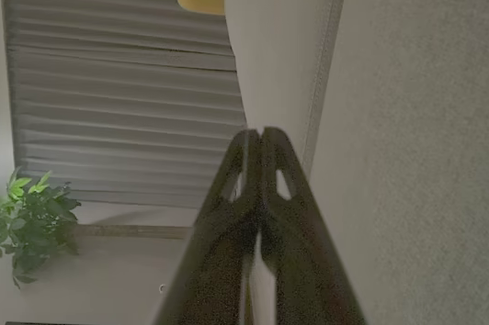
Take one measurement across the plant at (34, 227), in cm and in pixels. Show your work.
Real size ≈ 67.2 cm
Endpoints: (7, 187), (53, 255)
Apparent size = √((53 - 7)² + (255 - 187)²) = 82 px
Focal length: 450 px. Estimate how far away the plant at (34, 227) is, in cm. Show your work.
Distance from the camera = focal length · real size / apparent size = 450 · 67.2 / 82 = 368.8 cm
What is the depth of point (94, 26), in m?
3.761
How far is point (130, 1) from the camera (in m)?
3.721
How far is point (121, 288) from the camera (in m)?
3.398
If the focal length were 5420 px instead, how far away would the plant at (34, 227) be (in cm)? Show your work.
Distance from the camera = focal length · real size / apparent size = 5420 · 67.2 / 82 = 4441.8 cm
